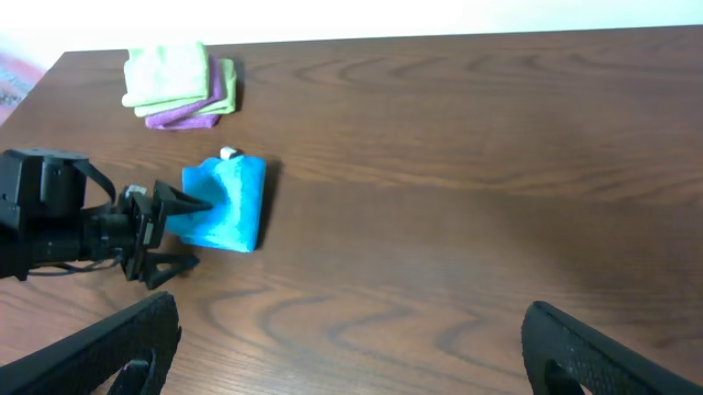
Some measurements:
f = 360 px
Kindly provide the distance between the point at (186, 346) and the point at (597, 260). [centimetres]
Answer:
It's about 54.2 cm.
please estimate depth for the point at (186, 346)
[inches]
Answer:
18.9 in, roughly.
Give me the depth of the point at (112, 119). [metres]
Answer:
Close to 0.763 m.
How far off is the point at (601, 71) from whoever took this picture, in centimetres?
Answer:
Somewhere near 57.4 cm.
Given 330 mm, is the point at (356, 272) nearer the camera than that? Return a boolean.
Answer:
False
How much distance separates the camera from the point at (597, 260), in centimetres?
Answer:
43.3 cm.
